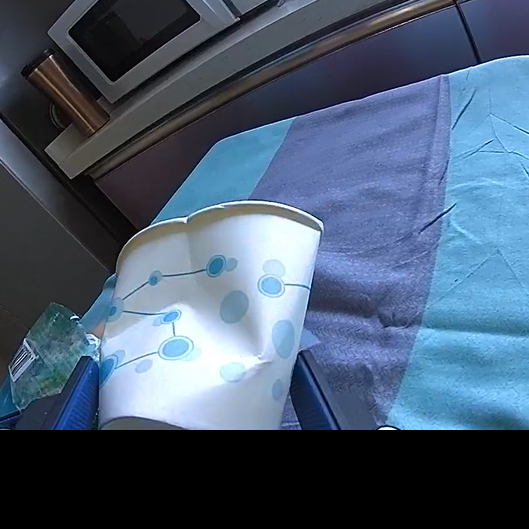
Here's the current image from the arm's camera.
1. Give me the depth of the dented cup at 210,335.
10.2 centimetres
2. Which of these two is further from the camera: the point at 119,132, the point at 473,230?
the point at 119,132
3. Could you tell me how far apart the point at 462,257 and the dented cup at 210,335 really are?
13.9 centimetres
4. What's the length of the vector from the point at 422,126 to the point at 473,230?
11.7 centimetres
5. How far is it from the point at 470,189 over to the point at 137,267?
18.7 centimetres
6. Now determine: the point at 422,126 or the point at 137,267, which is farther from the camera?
the point at 422,126
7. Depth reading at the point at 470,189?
20.7 centimetres
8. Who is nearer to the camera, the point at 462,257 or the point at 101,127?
the point at 462,257
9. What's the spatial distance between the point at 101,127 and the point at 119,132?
9.6 centimetres
